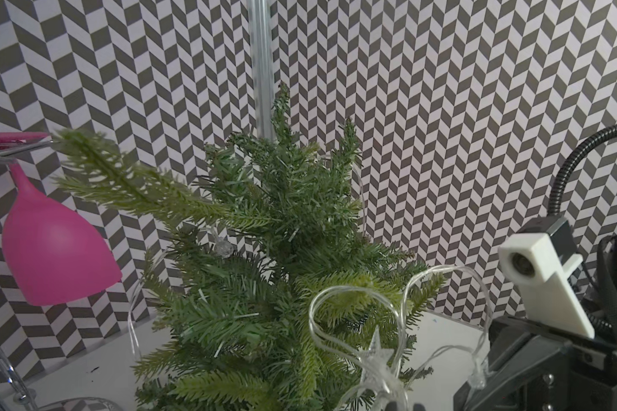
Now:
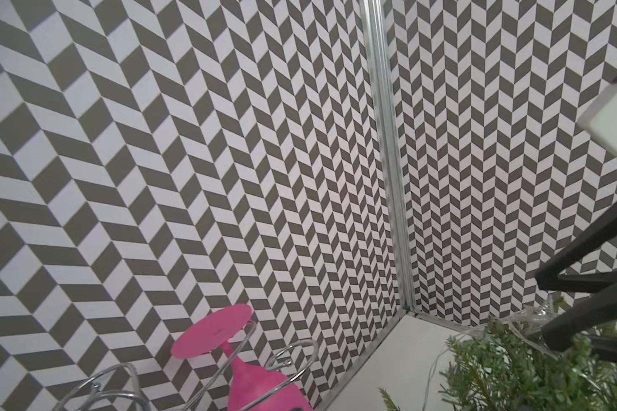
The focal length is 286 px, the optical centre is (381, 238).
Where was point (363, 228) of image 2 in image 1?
hidden
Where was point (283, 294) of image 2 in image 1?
hidden
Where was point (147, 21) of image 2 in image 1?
out of view
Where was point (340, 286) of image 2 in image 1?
hidden
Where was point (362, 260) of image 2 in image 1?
hidden
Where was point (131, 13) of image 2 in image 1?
out of view
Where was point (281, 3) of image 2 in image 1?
out of view
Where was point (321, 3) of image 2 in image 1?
out of view
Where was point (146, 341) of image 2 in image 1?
out of view
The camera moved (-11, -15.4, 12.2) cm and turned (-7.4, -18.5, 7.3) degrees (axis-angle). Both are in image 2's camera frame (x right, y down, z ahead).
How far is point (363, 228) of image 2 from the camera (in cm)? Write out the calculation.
In image 1: hidden, so can't triangulate
Depth by eye ≈ 63.5 cm
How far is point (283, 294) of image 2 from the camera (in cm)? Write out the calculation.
In image 1: hidden, so can't triangulate
Depth by eye ≈ 49.0 cm
